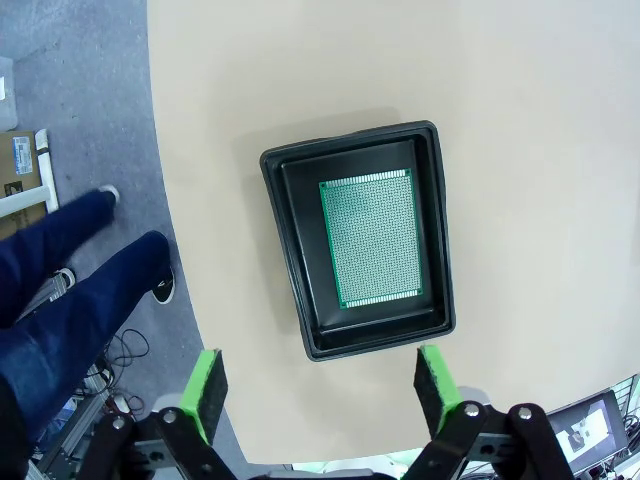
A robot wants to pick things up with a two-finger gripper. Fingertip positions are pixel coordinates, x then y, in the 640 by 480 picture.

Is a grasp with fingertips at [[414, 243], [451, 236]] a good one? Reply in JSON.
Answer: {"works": true}

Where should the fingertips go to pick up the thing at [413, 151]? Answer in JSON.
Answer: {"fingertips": [[414, 234], [451, 227]]}

